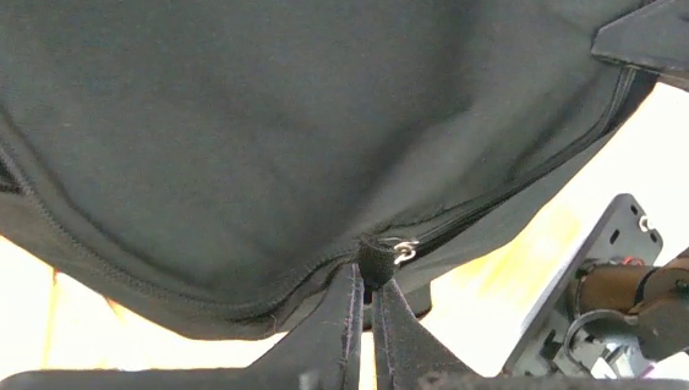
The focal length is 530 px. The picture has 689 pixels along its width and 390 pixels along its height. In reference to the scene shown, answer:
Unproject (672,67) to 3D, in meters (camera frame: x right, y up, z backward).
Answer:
(0.140, 0.054, -0.218)

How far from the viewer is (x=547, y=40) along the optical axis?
0.778 ft

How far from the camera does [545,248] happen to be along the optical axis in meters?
0.416

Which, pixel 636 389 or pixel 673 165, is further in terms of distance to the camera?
pixel 673 165

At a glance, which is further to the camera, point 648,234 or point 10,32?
point 648,234

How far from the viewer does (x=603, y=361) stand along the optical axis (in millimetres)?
429

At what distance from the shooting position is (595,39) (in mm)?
236

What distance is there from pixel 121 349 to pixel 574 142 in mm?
254

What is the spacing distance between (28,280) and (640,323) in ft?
1.200

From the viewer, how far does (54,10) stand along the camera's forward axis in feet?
0.691

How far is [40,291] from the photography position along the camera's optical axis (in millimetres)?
275

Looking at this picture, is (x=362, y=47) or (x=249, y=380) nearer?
(x=249, y=380)

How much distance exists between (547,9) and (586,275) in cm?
24.7

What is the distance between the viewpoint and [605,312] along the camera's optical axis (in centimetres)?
37.6

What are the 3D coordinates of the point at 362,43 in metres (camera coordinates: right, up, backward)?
(0.008, 0.067, -0.236)

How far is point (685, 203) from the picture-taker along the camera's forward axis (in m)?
0.496

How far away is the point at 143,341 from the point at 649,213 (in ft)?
1.433
